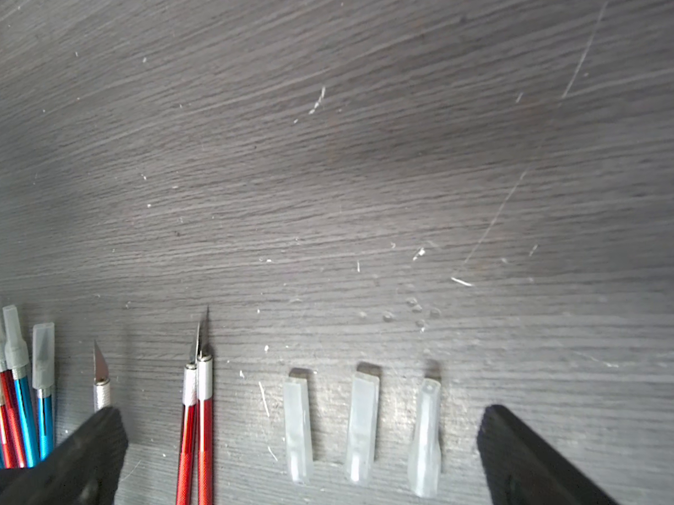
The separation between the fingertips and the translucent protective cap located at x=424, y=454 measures 79 millimetres.
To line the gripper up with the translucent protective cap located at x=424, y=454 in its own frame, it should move 45 millimetres to the right and 58 millimetres down.
